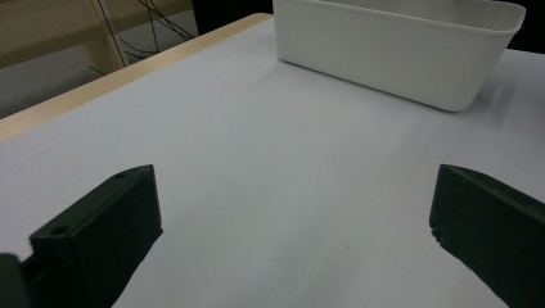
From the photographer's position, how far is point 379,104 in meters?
0.342

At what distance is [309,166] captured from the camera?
0.872ft

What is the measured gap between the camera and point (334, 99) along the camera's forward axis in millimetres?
352

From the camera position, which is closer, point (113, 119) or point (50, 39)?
point (113, 119)

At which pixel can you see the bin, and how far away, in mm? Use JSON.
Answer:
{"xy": [397, 58], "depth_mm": 315}

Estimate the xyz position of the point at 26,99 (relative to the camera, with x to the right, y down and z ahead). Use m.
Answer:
(-1.399, -0.309, 1.576)

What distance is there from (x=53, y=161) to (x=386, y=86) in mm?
376

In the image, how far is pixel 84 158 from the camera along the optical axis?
275 mm

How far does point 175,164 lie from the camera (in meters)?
0.268

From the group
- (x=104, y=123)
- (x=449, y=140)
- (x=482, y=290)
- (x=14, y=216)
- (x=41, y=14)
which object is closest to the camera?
(x=482, y=290)

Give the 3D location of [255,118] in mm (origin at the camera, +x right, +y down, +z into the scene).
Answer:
(-19, -40, 323)

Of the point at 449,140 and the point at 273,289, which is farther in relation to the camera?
the point at 449,140

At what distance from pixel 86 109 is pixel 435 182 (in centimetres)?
39.4

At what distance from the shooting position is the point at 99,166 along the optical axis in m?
0.267

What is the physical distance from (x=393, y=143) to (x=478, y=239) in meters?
0.231

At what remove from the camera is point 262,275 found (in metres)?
0.189

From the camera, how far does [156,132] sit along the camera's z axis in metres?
0.306

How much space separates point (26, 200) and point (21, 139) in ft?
0.339
